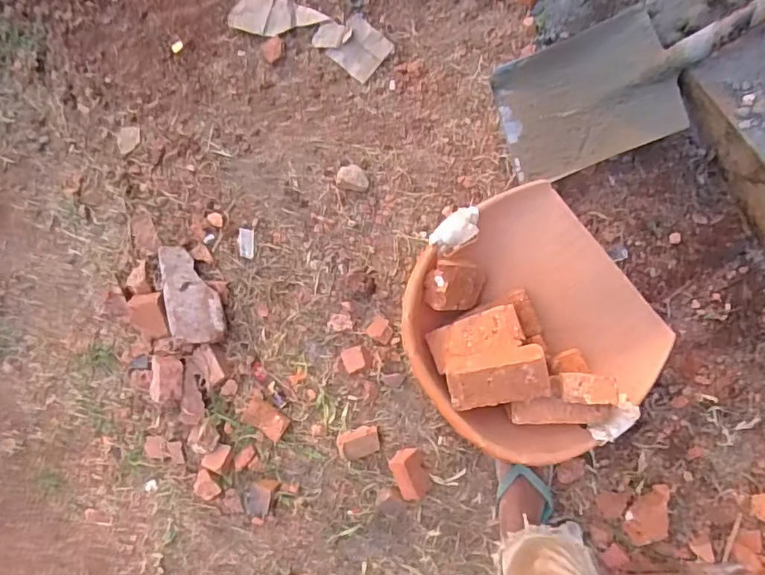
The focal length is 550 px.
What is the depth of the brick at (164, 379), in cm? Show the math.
Edge pixels: (165, 356), (165, 403)
Real span ≈ 8.8 cm
Span in the image = 403 - 356 = 47 px
Distance from the camera = focal length × real span / span in the image = 550 × 8.8 / 47 = 103.0 cm
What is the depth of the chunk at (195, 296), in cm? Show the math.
Edge pixels: (180, 246), (198, 344)
Real span ≈ 18.4 cm
Span in the image = √((198 - 180)² + (344 - 246)²) = 100 px
Distance from the camera = focal length × real span / span in the image = 550 × 18.4 / 100 = 101.2 cm
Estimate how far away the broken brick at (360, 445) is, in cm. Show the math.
Edge pixels: (337, 449), (379, 436)
Real span ≈ 8.0 cm
Span in the image = √((379 - 337)² + (449 - 436)²) = 44 px
Distance from the camera = focal length × real span / span in the image = 550 × 8.0 / 44 = 100.0 cm
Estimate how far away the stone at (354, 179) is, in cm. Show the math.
Edge pixels: (334, 180), (369, 180)
Real span ≈ 6.3 cm
Span in the image = 369 - 334 = 35 px
Distance from the camera = focal length × real span / span in the image = 550 × 6.3 / 35 = 99.0 cm
